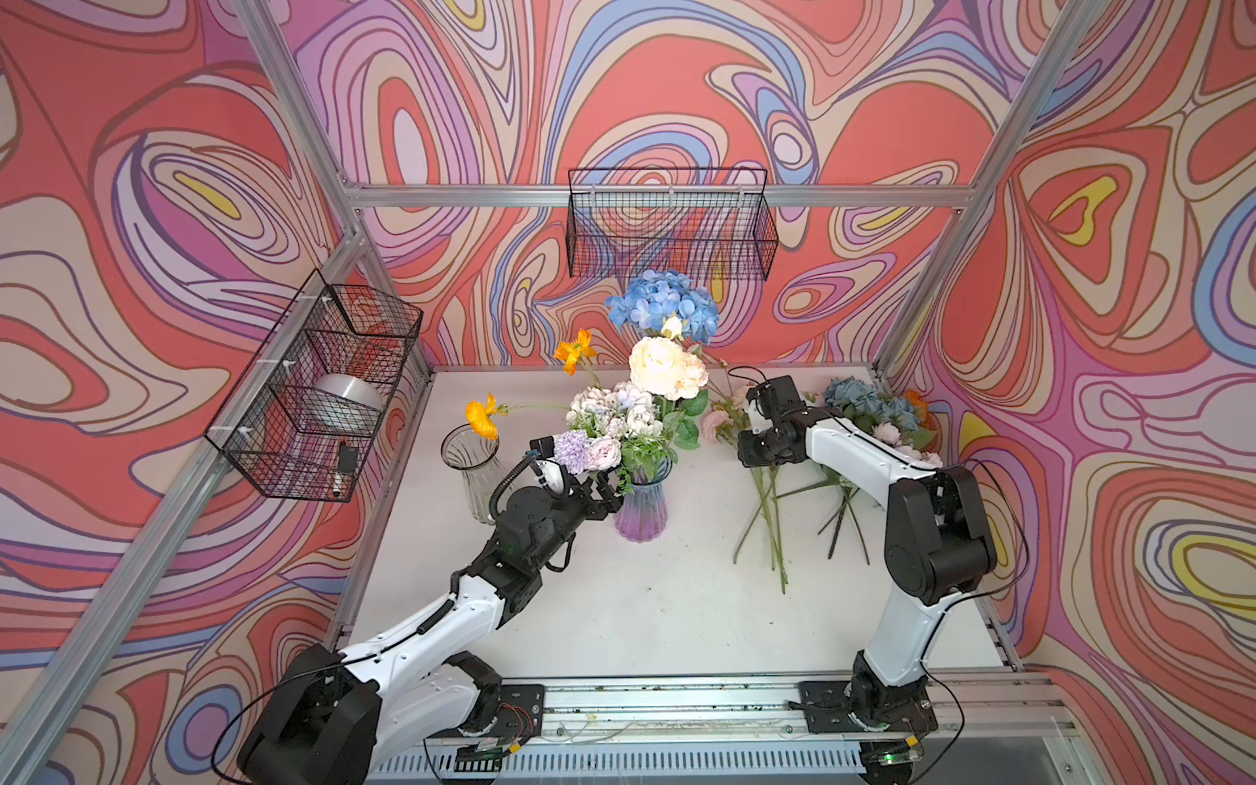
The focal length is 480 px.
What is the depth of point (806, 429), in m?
0.69
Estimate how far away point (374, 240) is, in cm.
99.8
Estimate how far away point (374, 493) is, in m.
1.04
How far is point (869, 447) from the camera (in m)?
0.61
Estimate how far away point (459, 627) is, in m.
0.53
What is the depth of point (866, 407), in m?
1.02
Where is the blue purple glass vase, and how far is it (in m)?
(641, 515), 0.882 m
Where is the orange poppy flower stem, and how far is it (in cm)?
(574, 352), 69.6 cm
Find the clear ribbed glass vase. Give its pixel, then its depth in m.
(475, 453), 0.846 m
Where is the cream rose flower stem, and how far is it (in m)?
(665, 371), 0.638 m
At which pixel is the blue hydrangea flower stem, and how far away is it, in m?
(652, 297), 0.688 m
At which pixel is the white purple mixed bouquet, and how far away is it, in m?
(615, 428), 0.703 m
